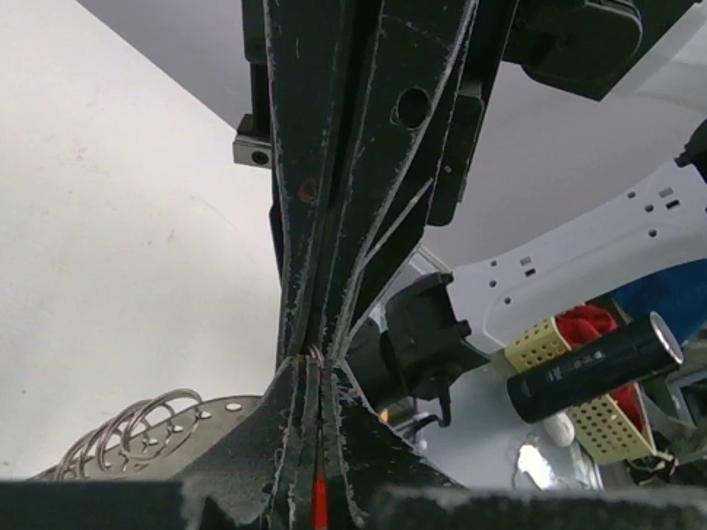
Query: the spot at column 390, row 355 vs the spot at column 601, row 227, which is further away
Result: The spot at column 390, row 355.
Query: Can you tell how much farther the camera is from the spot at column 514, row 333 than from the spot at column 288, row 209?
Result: 340 millimeters.
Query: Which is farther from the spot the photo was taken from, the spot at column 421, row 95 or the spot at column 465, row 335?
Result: The spot at column 465, row 335.
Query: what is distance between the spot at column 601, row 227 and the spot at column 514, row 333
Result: 103 millimeters.
